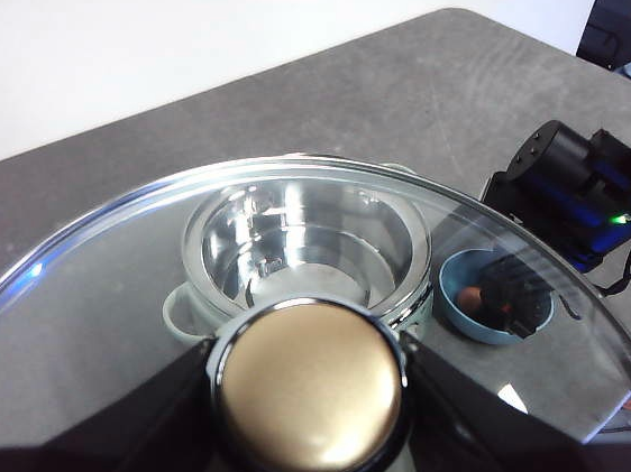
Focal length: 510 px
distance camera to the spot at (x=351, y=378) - 9.8 cm
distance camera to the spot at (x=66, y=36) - 72.7 cm
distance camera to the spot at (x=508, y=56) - 98.9 cm
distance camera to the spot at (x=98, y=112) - 82.9 cm
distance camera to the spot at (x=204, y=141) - 81.0 cm
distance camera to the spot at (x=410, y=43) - 103.8 cm
